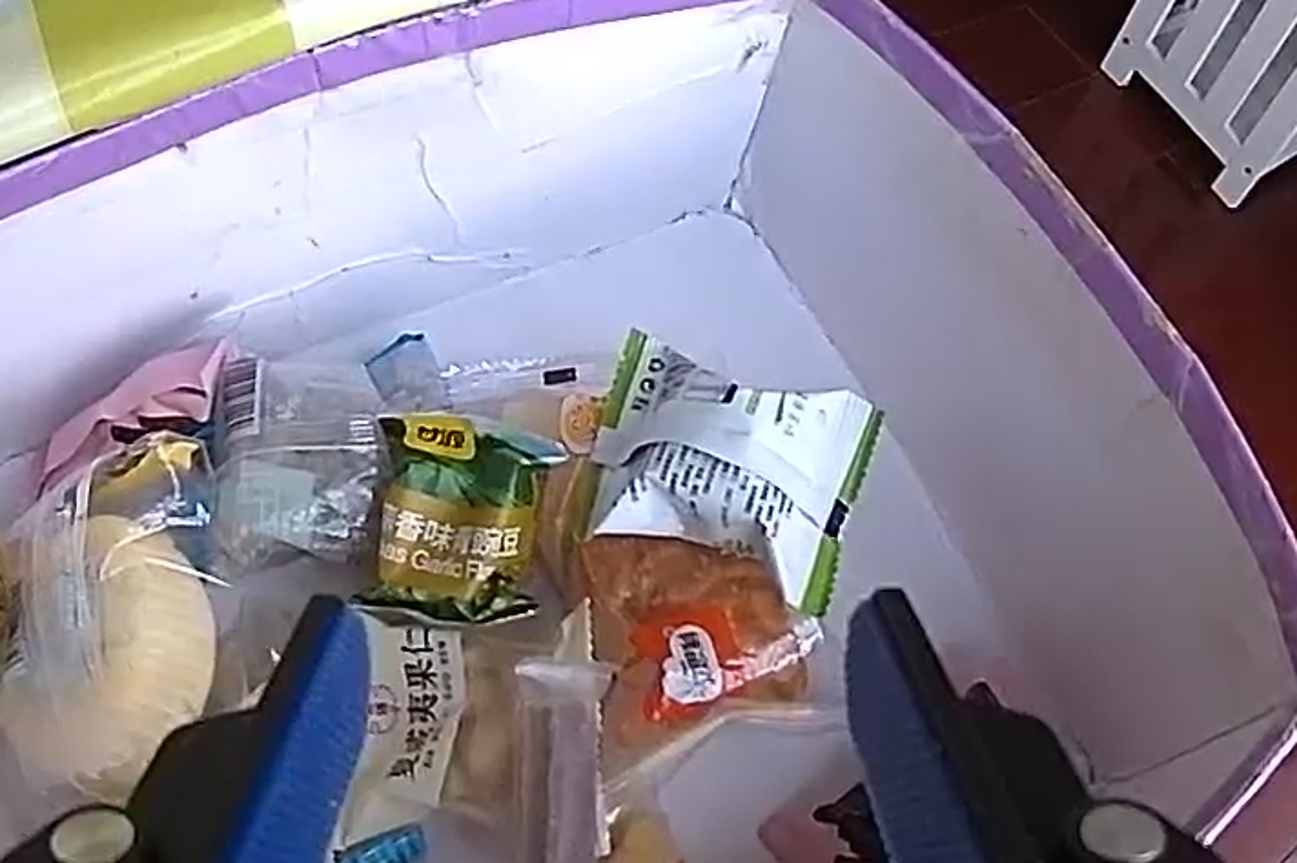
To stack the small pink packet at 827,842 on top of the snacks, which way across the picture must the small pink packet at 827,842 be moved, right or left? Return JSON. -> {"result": "left"}
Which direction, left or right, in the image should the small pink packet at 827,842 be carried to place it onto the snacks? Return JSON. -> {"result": "left"}
